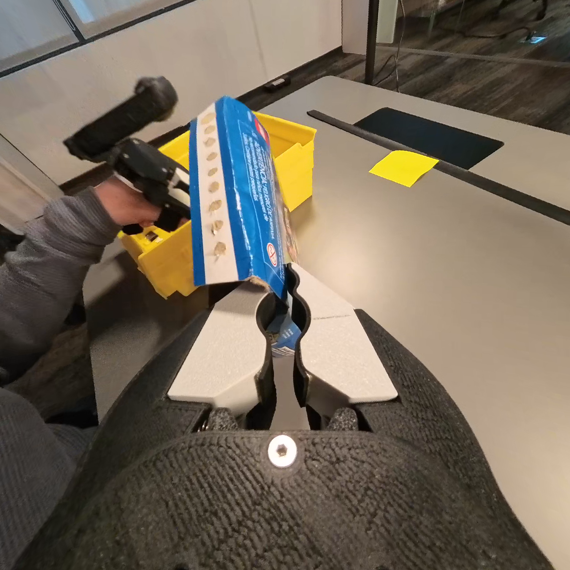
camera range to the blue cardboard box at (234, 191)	0.108 metres.
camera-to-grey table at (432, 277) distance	0.286 metres.
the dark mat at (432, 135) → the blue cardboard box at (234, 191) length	0.497 metres.
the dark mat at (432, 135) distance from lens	0.437 metres.
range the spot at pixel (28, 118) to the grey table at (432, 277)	2.934 metres.
